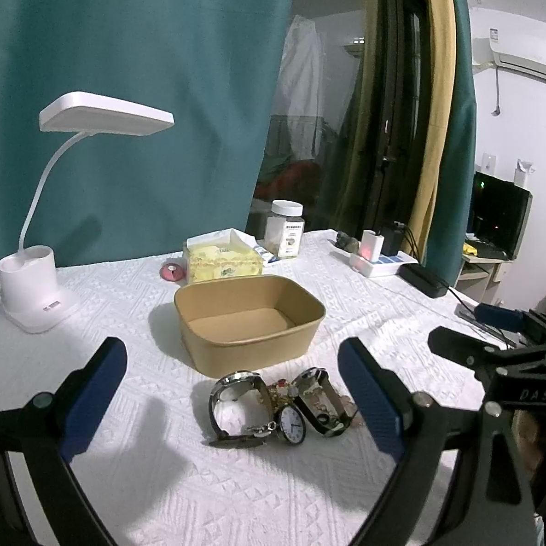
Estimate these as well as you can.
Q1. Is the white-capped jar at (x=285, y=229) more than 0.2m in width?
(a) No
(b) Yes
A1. a

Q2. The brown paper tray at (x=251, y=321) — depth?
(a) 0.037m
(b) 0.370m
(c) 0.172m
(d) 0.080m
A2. b

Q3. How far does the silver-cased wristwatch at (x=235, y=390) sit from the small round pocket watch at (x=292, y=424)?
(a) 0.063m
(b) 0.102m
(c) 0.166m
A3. a

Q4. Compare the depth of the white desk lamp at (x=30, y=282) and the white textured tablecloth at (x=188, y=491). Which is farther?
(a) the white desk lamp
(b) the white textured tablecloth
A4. a

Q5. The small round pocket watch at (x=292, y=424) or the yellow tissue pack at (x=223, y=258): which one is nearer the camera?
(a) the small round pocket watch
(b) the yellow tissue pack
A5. a

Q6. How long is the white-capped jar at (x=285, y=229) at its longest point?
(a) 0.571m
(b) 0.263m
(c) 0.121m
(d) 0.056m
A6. c

